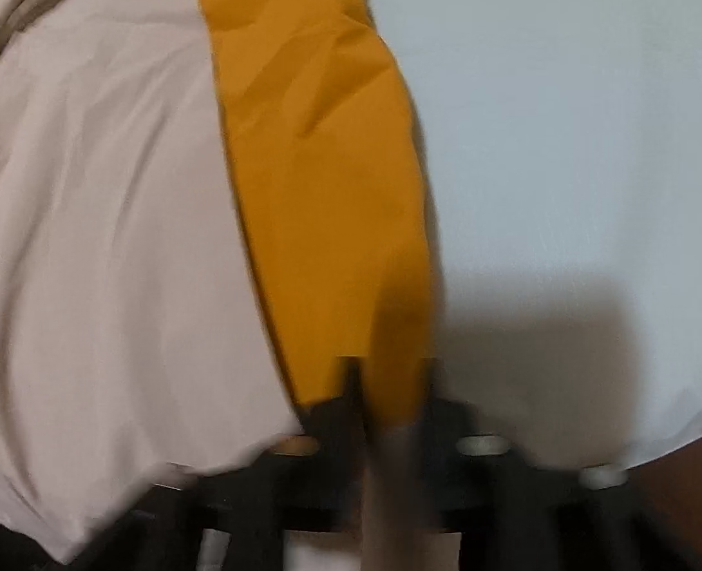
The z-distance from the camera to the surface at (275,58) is 13.7 centimetres.
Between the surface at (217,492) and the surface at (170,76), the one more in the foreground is the surface at (217,492).
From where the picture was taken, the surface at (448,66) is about 14.3 centimetres away.
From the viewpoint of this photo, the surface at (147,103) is 14.9 centimetres away.
